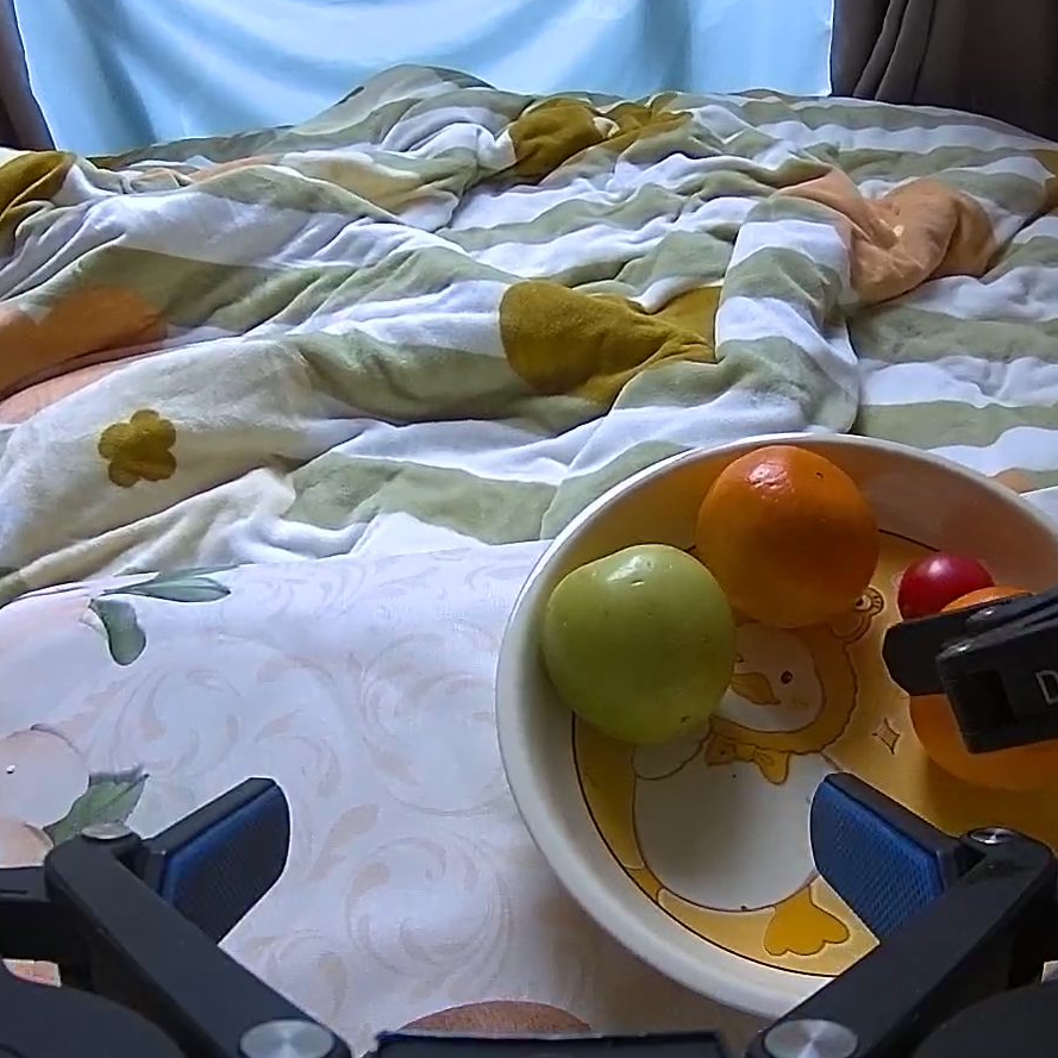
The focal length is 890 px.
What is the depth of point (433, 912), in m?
0.236
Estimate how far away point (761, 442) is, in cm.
29.6
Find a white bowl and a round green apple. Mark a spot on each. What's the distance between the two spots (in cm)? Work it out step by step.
White bowl: pixel (750, 944), depth ≈ 21.6 cm
Round green apple: pixel (638, 627), depth ≈ 23.4 cm
Difference in the image plane ≈ 8.8 cm
Depth difference = 23.4 - 21.6 = 1.8 cm
Straight-line distance = √(difference in the image plane² + depth difference²) = √(8.8² + 1.8²) = 9.0 cm
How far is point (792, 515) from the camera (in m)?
0.252
